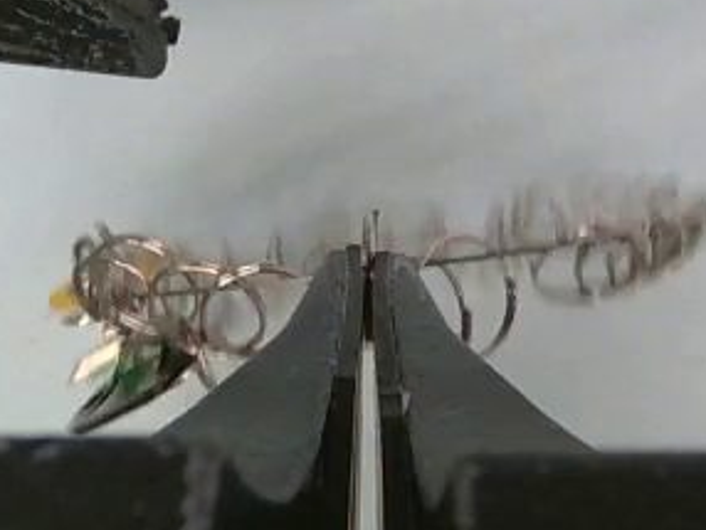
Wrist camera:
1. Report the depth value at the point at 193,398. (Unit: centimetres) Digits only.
31.1
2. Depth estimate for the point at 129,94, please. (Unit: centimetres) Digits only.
32.6
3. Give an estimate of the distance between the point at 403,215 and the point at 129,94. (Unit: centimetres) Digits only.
10.1
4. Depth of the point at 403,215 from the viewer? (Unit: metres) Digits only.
0.321
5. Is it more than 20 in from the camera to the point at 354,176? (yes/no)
no
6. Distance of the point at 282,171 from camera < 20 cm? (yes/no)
no
